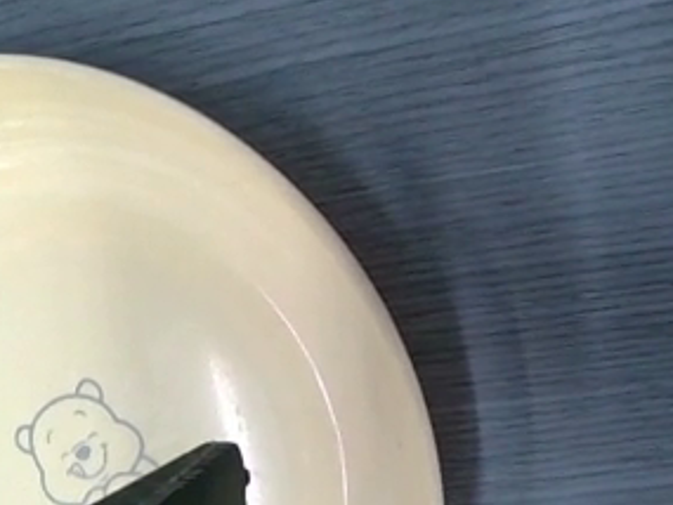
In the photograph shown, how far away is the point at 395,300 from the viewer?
21.4 centimetres

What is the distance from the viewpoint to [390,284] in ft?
0.703

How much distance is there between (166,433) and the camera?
23.2 centimetres

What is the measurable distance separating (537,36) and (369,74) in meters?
0.038

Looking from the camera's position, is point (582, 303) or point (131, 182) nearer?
point (582, 303)

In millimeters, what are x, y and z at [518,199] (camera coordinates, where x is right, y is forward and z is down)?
(40, 203, -12)

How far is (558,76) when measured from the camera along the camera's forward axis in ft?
0.650

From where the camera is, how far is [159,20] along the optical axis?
0.230 m

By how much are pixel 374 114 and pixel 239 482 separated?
0.095m

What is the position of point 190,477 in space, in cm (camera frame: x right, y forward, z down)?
(-2.0, 12.8, 3.1)

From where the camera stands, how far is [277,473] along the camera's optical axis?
0.222 metres

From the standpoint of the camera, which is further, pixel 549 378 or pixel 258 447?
pixel 258 447

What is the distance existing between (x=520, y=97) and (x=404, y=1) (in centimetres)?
3.3

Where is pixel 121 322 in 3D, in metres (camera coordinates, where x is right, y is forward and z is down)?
(-0.051, 0.233, 0.017)

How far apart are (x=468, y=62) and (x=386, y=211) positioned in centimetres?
3.7

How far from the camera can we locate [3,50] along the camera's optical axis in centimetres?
24.4

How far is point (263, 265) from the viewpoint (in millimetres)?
214

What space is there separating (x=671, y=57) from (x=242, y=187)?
0.095 m

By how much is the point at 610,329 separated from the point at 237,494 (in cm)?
9.2

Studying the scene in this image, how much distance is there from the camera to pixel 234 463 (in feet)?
0.488

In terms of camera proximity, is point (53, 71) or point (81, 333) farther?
point (81, 333)
